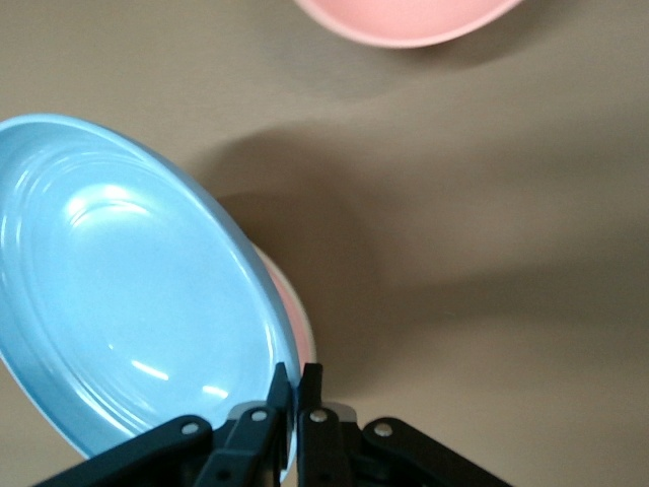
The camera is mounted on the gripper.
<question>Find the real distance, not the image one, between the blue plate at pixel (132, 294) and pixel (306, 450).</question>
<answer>roughly 11.5 centimetres</answer>
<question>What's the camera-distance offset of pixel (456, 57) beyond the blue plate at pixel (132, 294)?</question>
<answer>Approximately 4.4 centimetres.</answer>
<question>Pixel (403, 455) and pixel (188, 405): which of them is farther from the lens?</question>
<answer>Pixel (188, 405) is further.</answer>
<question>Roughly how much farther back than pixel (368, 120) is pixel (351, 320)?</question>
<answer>3.8 centimetres more distance.</answer>
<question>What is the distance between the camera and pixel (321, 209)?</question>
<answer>It's roughly 26.2 centimetres from the lens.</answer>
